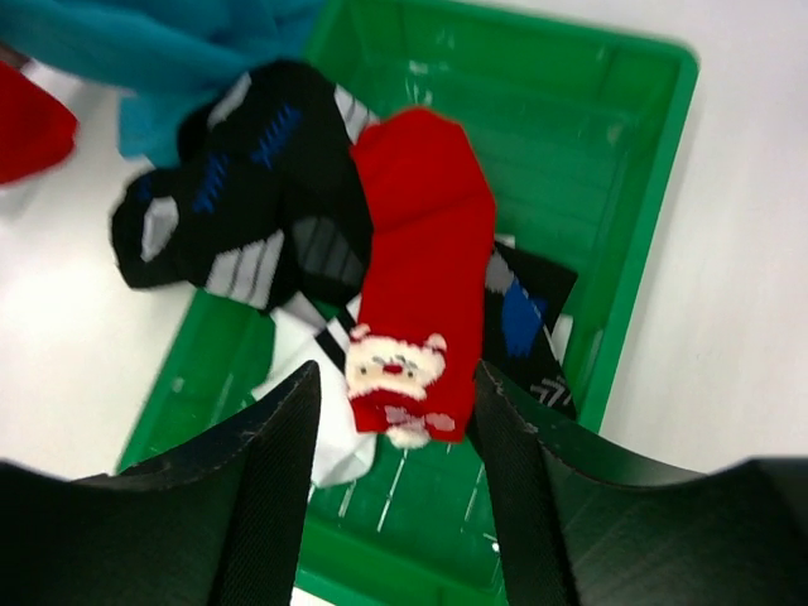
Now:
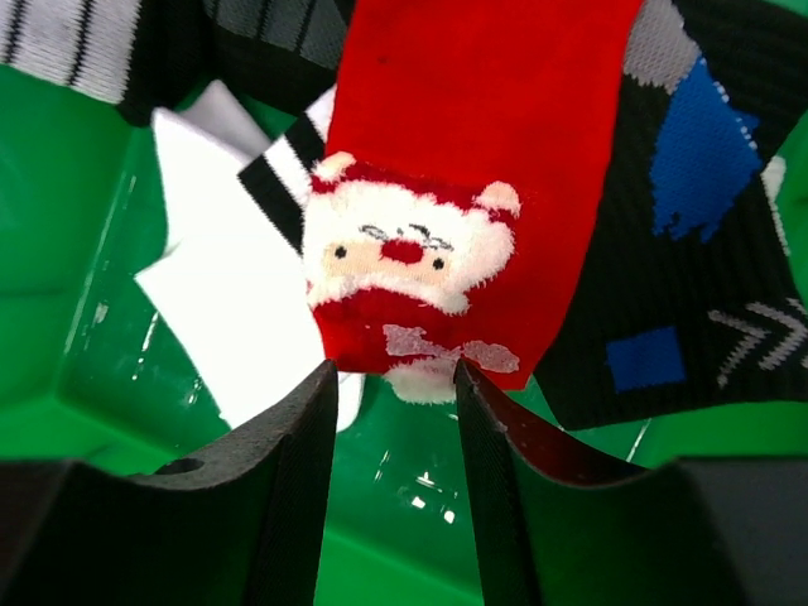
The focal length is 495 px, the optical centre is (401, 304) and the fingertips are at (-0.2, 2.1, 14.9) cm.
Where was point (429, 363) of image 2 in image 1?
[408, 425]
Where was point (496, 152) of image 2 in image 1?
[433, 320]
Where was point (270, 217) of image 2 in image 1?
[330, 357]
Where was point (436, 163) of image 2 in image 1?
[406, 327]
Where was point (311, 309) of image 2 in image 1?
[349, 400]
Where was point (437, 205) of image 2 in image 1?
[408, 346]
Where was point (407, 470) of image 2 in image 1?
[402, 498]
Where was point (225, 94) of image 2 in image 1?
[304, 299]
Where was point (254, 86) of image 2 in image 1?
[319, 295]
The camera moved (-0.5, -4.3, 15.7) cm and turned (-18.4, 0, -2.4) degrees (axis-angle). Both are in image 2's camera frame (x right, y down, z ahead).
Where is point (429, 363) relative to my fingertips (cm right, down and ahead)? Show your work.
Match in image 1: (408, 425)
Lens distortion: small
With the camera's turn undone = (408, 425) rotated by (18.4, 0, 2.4) degrees = (406, 264)
Shift in y = 264 - 363 = -99 px
Pixels from centre = 264 - 304 = -40 px
Depth = (focal length * move down - pixels from centre * move ahead) / shift = (495 * (-4.3) - (-40) * 15.7) / (-99) = (-2128.5 - (-628)) / (-99) = -1500.5 / (-99) = 15.2 cm
Right of the camera = (x - centre x) * depth / focal length = (429 - 401) * 15.2 / 495 = 0.9 cm
Down from the camera = (y - centre y) * depth / focal length = (363 - 304) * 15.2 / 495 = 1.8 cm
Offset = (right, down, depth) - fingertips = (0.9, 1.8, 15.2) - (-0.2, 2.1, 14.9) = (1.1, -0.3, 0.3) cm
Between the fingers? yes
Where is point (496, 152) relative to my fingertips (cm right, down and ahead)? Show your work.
Match in image 1: (433, 320)
Lens distortion: small
With the camera's turn undone = (433, 320) rotated by (18.4, 0, 2.4) degrees = (437, 158)
Shift in x = 437 - 496 = -59 px
Pixels from centre = 437 - 401 = 36 px
Depth = (focal length * move right - pixels from centre * move ahead) / shift = (495 * (-0.5) - 36 * 15.7) / (-59) = (-247.5 - 565.2) / (-59) = -812.7 / (-59) = 13.8 cm
Right of the camera = (x - centre x) * depth / focal length = (496 - 401) * 13.8 / 495 = 2.6 cm
Down from the camera = (y - centre y) * depth / focal length = (152 - 304) * 13.8 / 495 = -4.2 cm
Offset = (right, down, depth) - fingertips = (2.6, -4.2, 13.8) - (-0.2, 2.1, 14.9) = (2.8, -6.3, -1.1) cm
Between the fingers? no
